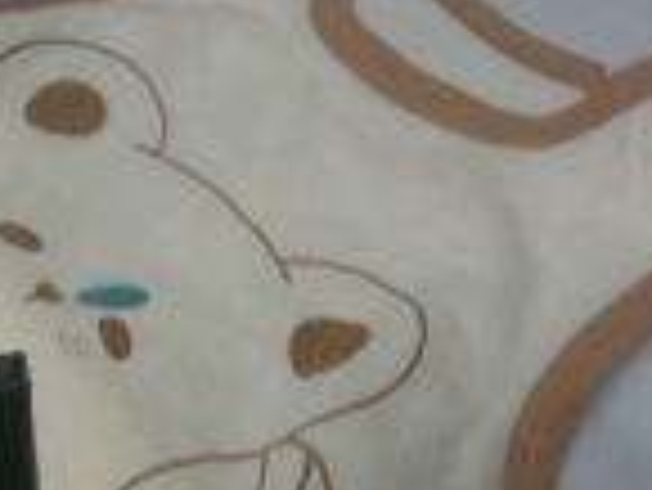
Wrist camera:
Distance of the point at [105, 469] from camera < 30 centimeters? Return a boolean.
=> True
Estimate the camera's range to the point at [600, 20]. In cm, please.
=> Maybe 30.4 centimeters.
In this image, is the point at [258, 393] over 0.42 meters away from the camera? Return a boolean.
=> False
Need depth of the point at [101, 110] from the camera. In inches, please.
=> Approximately 11.0 inches.
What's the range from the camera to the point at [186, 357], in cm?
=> Depth: 22.3 centimeters.
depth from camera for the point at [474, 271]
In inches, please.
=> About 9.4 inches.
